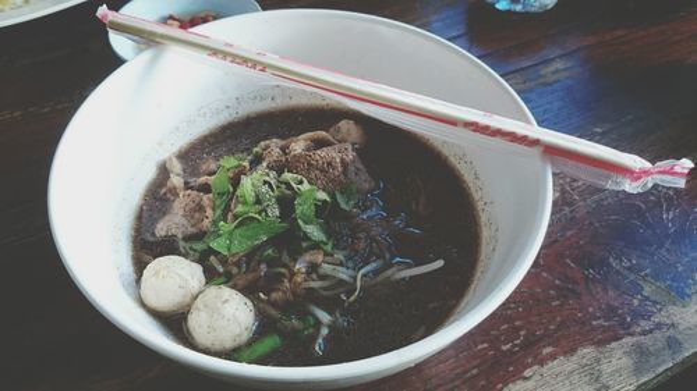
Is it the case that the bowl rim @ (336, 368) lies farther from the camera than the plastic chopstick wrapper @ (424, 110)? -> no
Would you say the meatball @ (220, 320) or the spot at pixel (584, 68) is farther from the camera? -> the spot at pixel (584, 68)
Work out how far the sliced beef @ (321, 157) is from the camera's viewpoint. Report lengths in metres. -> 0.460 m
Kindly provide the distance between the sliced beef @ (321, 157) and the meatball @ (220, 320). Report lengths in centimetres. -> 9.8 cm
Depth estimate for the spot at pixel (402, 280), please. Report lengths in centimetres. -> 43.7 cm
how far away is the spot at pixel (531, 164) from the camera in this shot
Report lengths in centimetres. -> 41.8 cm
